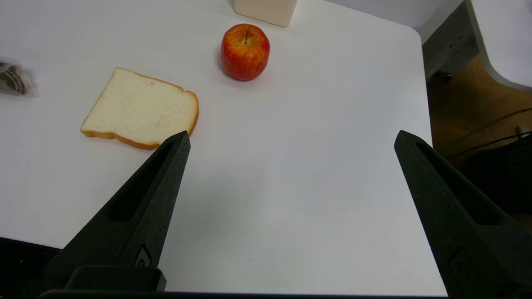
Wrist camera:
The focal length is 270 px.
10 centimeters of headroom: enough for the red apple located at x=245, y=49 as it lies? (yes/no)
Yes
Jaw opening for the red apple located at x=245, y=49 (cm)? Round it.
7 centimeters
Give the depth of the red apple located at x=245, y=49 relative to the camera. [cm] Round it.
39 centimeters
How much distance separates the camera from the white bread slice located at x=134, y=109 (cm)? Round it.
37 centimeters
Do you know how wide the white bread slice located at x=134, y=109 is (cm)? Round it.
13 centimeters
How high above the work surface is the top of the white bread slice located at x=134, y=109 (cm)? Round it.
2 centimeters
